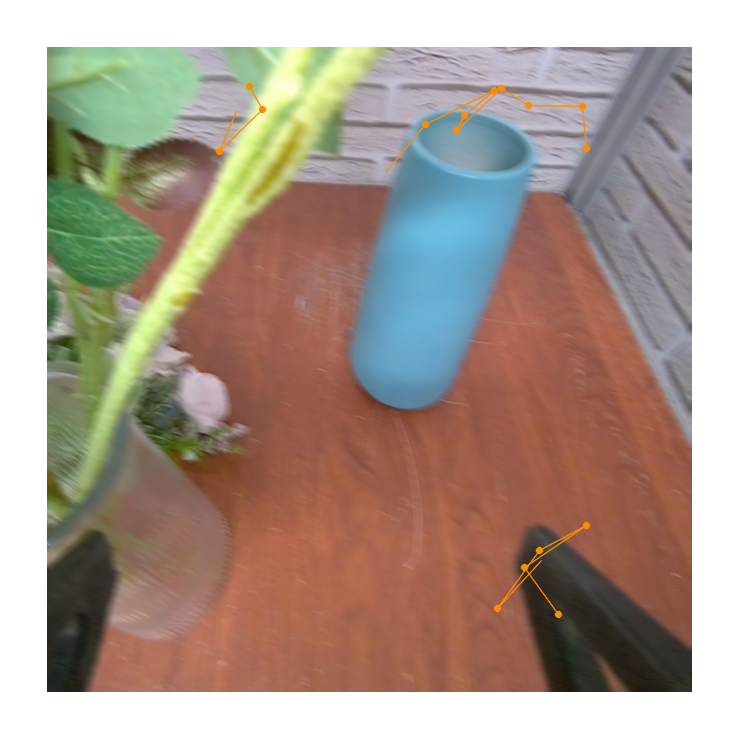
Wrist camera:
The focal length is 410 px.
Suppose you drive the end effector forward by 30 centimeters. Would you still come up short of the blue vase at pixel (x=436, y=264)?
No
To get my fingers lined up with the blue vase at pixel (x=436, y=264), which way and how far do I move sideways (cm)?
7.7 centimeters right
